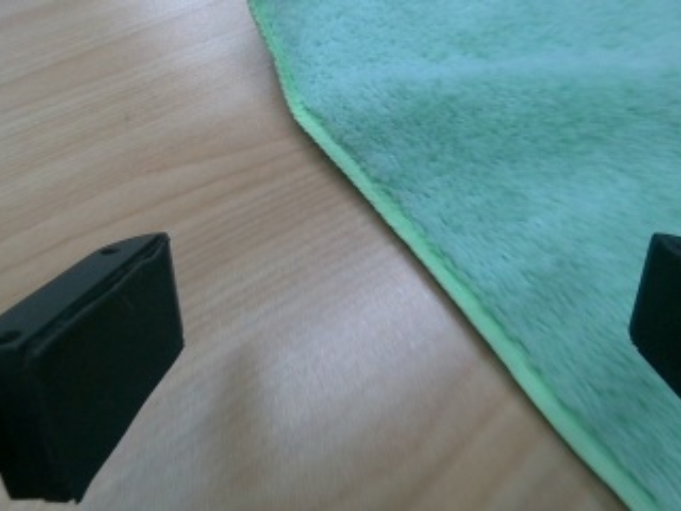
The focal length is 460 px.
- Pick the farther one: the cloth seen at x=609, y=139 or the surface at x=494, y=307.
- The cloth seen at x=609, y=139.
- I need the actual distance from the surface at x=656, y=311 to the cloth seen at x=609, y=139, not the on-screen one. A rough figure will do.
- 10 centimeters.
- distance from camera to the surface at x=573, y=94? A rough figure will do.
- 16 centimeters.
- Can you estimate how far the surface at x=494, y=307 is from the surface at x=430, y=79? A rough figure will do.
- 9 centimeters.
- What's the distance to the surface at x=677, y=96 from the camera position? A rough figure will do.
- 16 centimeters.
- Which is nearest the camera out of the surface at x=656, y=311 and the surface at x=430, y=79?
- The surface at x=656, y=311.
- Which is the far one, the surface at x=592, y=443 or the surface at x=547, y=111?
- The surface at x=547, y=111.
